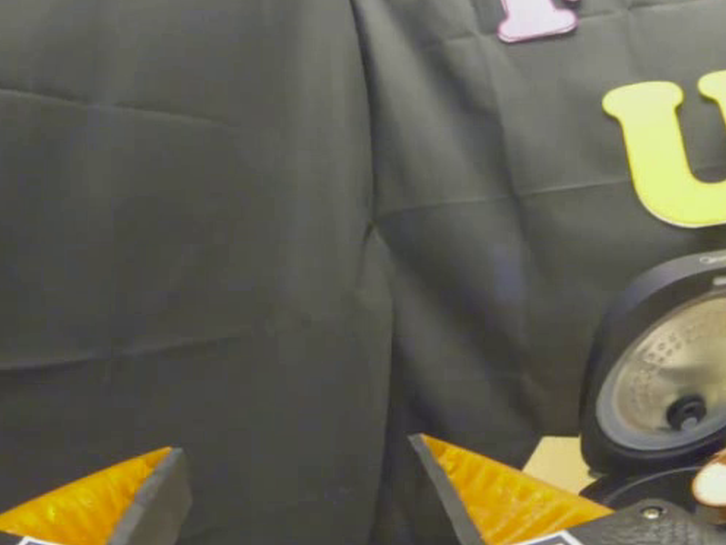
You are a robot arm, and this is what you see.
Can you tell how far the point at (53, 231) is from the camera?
I'd estimate 20.2 inches.

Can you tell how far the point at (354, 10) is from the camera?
I'd estimate 44.6 inches.

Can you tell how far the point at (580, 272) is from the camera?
I'd estimate 33.6 inches.

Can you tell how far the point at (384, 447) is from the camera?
I'd estimate 41.8 inches.

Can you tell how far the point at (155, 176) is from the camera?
I'd estimate 25.6 inches.

